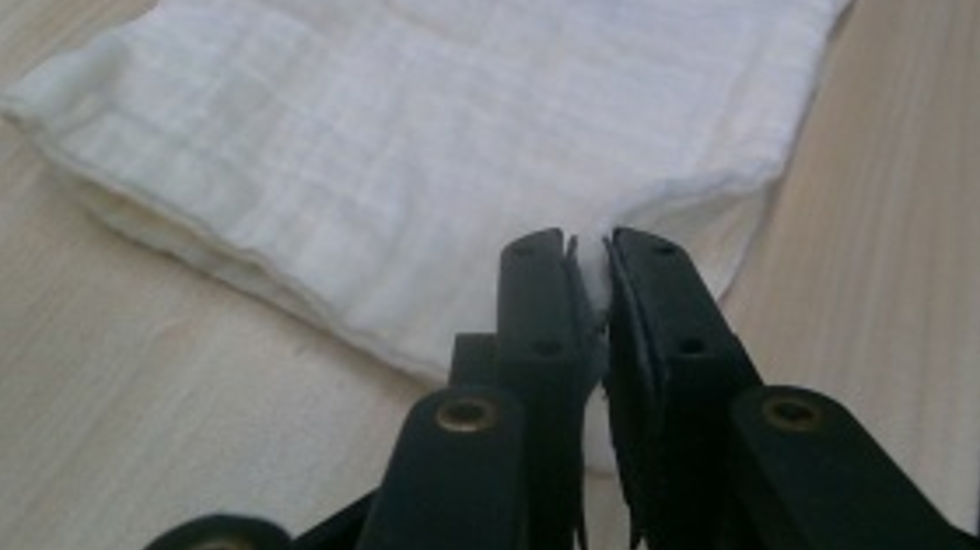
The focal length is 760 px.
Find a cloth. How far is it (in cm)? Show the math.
Location: (481, 47)
Edge pixels: (5, 103), (806, 103)
Size in the image = 806 − 5 = 801 px
True size ≈ 17.9 cm
Depth = focal length × true size ÷ size in the image = 760 × 17.9 ÷ 801 = 17.0 cm
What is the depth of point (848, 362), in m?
0.159
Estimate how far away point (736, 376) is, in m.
0.074
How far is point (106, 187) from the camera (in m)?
0.145
